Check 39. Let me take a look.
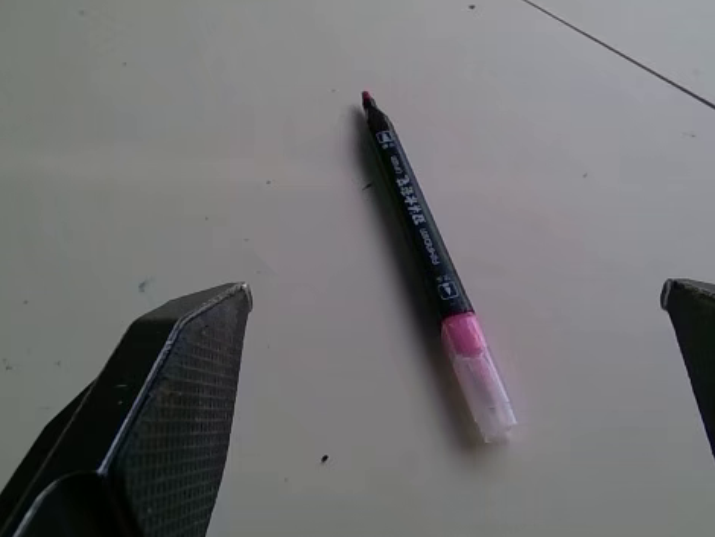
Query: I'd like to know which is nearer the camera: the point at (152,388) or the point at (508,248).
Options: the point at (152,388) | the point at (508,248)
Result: the point at (152,388)
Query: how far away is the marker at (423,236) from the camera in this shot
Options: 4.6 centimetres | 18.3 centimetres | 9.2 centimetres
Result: 18.3 centimetres
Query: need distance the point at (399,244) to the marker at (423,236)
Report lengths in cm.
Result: 0.9 centimetres
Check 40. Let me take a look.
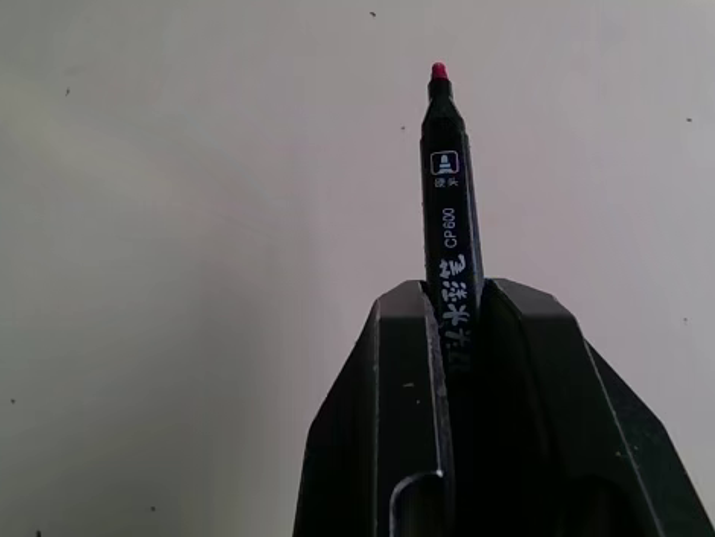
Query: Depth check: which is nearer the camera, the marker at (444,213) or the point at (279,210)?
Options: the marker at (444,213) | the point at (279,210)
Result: the marker at (444,213)
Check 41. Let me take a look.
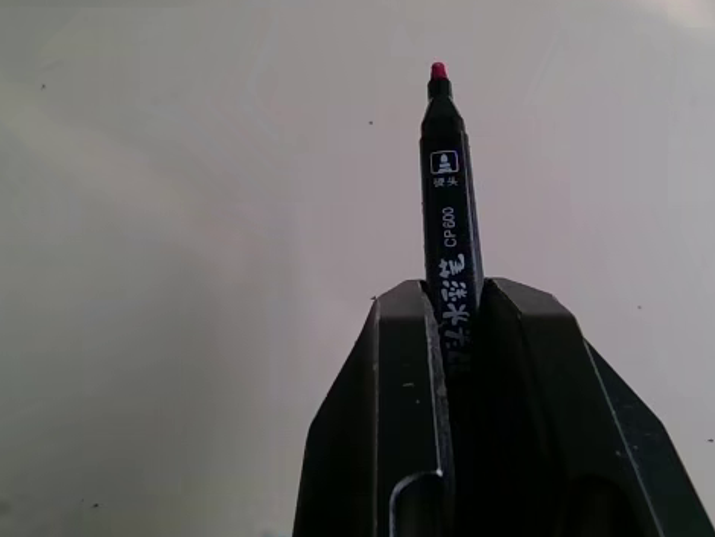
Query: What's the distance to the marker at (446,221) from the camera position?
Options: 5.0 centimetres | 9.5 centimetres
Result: 9.5 centimetres
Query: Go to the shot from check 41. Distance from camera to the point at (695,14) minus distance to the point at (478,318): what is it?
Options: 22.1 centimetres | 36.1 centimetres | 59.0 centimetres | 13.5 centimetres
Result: 13.5 centimetres
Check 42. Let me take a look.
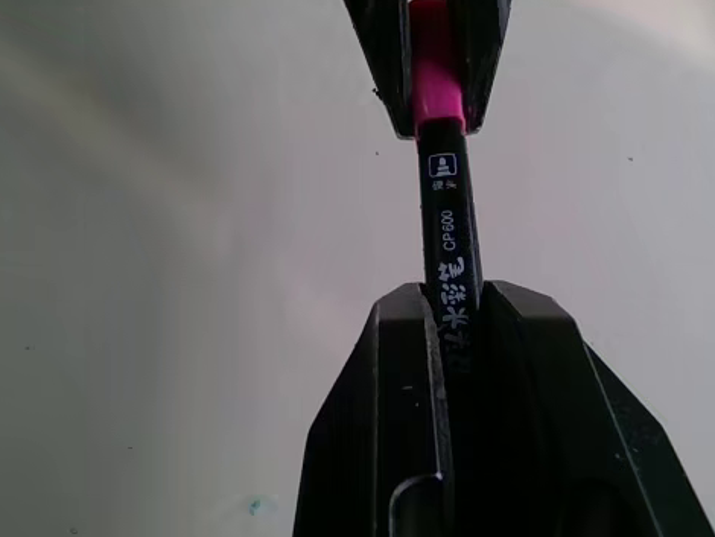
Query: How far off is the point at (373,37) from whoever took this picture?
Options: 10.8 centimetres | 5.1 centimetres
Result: 10.8 centimetres
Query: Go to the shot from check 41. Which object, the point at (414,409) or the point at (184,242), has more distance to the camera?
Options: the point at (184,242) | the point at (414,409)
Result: the point at (184,242)
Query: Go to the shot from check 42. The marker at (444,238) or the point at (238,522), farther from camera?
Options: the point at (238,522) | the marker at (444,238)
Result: the point at (238,522)
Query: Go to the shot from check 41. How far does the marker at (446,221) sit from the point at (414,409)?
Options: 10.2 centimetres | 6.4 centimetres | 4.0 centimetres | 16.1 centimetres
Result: 4.0 centimetres
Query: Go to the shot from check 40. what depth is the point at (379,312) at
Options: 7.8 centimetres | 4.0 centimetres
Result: 7.8 centimetres
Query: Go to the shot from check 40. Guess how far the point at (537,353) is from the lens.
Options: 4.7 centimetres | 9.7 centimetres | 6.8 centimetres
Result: 6.8 centimetres
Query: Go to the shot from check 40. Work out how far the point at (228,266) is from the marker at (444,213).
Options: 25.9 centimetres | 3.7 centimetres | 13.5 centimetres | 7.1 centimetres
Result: 7.1 centimetres
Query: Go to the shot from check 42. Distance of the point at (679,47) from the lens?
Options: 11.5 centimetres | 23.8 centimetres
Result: 23.8 centimetres
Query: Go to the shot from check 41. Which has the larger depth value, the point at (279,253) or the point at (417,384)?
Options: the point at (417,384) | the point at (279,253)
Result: the point at (279,253)
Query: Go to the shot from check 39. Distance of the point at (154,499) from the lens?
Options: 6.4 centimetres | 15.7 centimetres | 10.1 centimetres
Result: 6.4 centimetres
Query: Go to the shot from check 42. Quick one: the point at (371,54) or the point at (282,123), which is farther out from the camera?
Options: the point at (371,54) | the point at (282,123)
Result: the point at (282,123)
